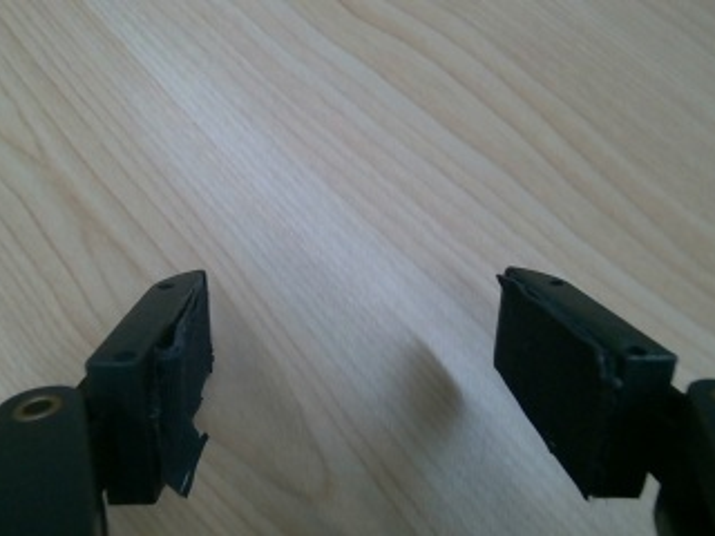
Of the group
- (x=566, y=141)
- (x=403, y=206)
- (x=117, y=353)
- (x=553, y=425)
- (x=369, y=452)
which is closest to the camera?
(x=117, y=353)

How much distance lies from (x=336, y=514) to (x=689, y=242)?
0.132 meters

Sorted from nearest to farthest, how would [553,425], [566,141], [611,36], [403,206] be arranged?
[553,425] → [403,206] → [566,141] → [611,36]

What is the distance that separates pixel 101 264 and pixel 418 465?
0.282 feet

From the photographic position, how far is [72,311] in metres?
0.103

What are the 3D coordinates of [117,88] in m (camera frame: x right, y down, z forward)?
(-0.067, -0.050, 0.129)

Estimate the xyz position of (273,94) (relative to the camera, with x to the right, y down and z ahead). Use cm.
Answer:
(-2.5, -5.1, 14.1)

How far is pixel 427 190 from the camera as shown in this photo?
0.460ft

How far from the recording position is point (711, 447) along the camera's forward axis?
0.058m

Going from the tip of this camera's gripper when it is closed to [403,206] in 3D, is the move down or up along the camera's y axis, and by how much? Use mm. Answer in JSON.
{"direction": "up", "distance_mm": 23}

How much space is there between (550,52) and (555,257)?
0.083 meters

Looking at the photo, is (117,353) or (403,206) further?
(403,206)

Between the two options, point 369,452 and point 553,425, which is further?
point 369,452

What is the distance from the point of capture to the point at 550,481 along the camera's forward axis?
0.115m

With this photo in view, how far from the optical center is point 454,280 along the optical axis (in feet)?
0.428

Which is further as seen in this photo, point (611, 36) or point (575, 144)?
point (611, 36)

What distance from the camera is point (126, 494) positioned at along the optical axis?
0.208 ft

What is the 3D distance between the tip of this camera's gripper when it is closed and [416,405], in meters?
0.030

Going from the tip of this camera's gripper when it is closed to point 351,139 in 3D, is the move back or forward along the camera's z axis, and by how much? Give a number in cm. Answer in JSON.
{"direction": "forward", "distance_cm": 2.8}

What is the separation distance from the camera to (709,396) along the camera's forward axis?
66mm

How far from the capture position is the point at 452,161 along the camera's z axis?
0.481ft

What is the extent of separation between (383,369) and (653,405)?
0.058 metres

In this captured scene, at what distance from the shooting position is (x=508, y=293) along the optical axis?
0.094 metres

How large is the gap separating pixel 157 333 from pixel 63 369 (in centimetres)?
4.8

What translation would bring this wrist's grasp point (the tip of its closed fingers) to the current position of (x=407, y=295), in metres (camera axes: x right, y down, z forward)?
(0.014, 0.001, 0.013)

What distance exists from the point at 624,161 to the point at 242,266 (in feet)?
0.418

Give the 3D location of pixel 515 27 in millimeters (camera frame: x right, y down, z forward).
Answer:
(56, -86, 179)
